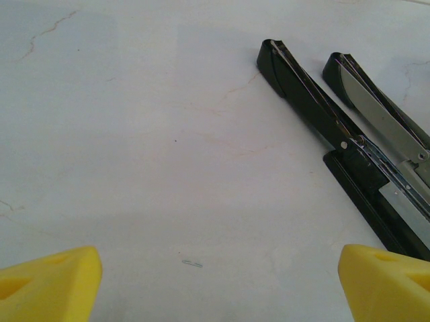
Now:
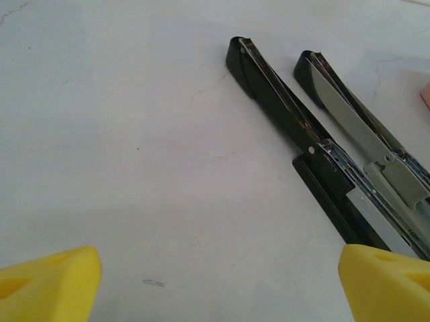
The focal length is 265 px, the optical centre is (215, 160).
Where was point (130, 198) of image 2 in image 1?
[169, 185]
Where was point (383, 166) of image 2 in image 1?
[416, 164]
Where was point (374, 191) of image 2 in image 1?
[408, 187]
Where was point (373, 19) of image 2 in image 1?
[402, 23]
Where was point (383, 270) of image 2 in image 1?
on the gripper
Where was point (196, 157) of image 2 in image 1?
[230, 150]
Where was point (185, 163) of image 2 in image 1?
[219, 155]
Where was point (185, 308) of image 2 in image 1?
[222, 289]
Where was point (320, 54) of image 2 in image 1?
[349, 55]
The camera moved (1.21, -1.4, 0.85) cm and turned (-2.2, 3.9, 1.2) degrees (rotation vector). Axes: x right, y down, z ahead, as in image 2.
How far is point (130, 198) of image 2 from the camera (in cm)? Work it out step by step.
In image 1: (169, 185)
Lens distortion: small
Corrected for the turn = (169, 185) rotated by (2.2, -3.9, -1.2) degrees = (151, 176)
Disparity in y = 176 - 198 = -22 px
Pixels from centre = 176 - 160 = 16 px
Depth = (focal length * move down - pixels from centre * move ahead) / disparity = (265 * (-1.4) - 16 * 0.85) / (-22) = (-371 - 13.6) / (-22) = -384.6 / (-22) = 17.5 cm
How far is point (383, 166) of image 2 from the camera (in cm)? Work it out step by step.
In image 1: (416, 164)
Lens distortion: small
Corrected for the turn = (416, 164) rotated by (2.2, -3.9, -1.2) degrees = (389, 150)
Disparity in y = 150 - 166 = -16 px
Pixels from centre = 150 - 160 = -10 px
Depth = (focal length * move down - pixels from centre * move ahead) / disparity = (265 * (-1.4) - (-10) * 0.85) / (-16) = (-371 - (-8.5)) / (-16) = -362.5 / (-16) = 22.7 cm
